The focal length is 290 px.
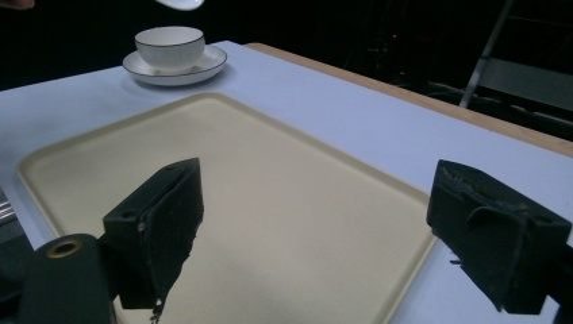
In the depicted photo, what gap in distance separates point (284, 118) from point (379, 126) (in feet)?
0.443

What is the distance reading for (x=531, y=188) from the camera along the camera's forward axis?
1.049ft

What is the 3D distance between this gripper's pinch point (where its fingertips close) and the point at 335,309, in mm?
139

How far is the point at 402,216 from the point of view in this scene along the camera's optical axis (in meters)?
0.278

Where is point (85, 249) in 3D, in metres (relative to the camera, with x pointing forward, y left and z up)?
(0.061, 0.042, -0.018)

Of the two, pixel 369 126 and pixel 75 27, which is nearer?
pixel 369 126

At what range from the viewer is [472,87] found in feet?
5.120

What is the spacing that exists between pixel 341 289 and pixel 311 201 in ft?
0.301

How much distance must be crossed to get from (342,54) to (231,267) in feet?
5.887

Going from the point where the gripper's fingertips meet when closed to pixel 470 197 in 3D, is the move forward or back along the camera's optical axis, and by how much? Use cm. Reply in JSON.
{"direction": "back", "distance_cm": 3.9}

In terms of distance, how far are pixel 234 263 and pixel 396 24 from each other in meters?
1.985

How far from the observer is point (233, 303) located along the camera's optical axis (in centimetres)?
20.8

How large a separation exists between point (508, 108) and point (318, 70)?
1.822 metres

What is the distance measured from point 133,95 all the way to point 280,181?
0.311 meters

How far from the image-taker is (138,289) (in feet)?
0.219

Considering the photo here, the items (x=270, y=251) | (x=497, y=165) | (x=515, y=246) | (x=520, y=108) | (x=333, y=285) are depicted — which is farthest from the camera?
(x=520, y=108)

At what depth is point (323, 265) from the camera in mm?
234

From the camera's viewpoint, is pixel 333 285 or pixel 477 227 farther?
pixel 333 285

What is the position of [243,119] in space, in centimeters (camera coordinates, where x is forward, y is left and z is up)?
(41.0, 5.9, 5.9)

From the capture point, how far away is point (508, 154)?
370mm

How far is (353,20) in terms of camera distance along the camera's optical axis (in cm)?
171.0

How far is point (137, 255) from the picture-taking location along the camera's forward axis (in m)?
0.064

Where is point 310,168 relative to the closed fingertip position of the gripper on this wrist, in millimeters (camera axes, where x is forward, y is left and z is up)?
(218, -18, -1)

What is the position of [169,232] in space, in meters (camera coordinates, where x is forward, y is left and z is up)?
(0.073, 0.029, -0.018)

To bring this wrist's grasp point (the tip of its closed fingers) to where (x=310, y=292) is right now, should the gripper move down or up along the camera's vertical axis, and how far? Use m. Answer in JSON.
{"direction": "down", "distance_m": 0.090}

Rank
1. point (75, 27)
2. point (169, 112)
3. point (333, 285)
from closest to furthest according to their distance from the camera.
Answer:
1. point (333, 285)
2. point (169, 112)
3. point (75, 27)

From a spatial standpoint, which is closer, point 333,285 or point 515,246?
point 515,246
